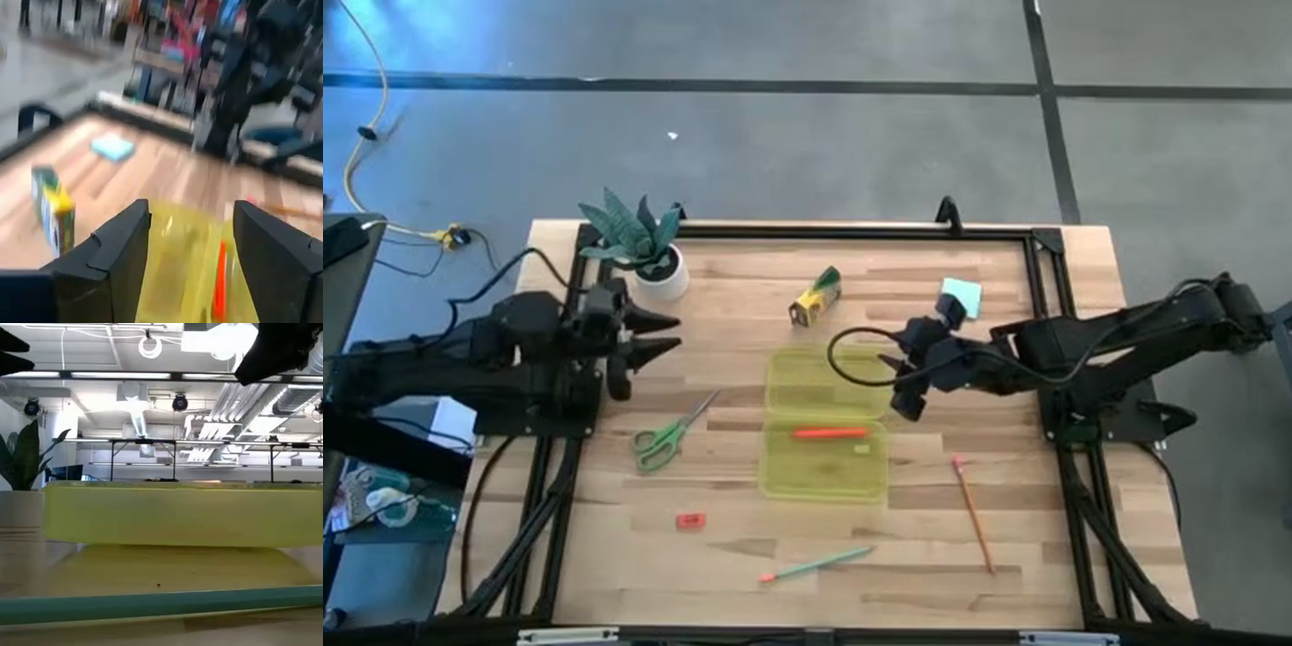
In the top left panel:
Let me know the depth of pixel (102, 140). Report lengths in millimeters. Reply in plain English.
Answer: Estimated at 668 mm.
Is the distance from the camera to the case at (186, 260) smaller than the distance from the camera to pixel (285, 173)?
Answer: Yep.
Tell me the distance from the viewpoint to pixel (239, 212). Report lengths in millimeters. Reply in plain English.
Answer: 98 mm, roughly.
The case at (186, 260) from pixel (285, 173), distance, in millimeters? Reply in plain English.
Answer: 441 mm or so.
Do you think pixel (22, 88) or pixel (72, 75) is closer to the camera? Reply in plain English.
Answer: Pixel (22, 88), it seems.
